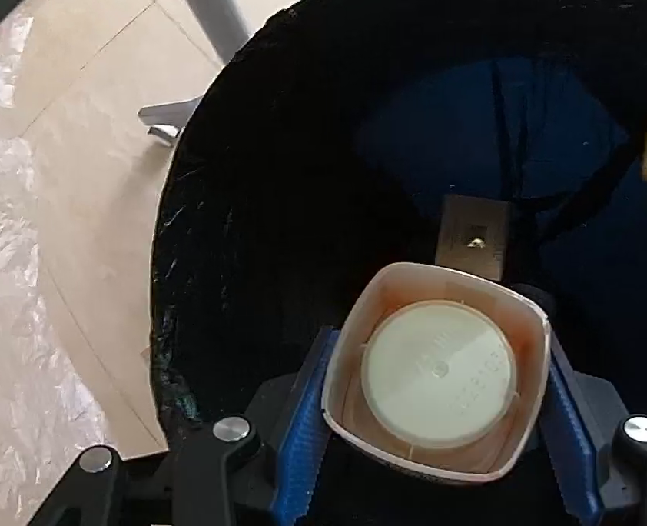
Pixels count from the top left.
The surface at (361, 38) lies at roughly 15.0 cm from the camera.
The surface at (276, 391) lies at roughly 9.4 cm from the camera.
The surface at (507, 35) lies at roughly 15.7 cm from the camera.
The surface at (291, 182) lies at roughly 17.6 cm from the camera.
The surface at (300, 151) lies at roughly 17.4 cm from the camera.
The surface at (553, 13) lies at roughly 14.1 cm from the camera.
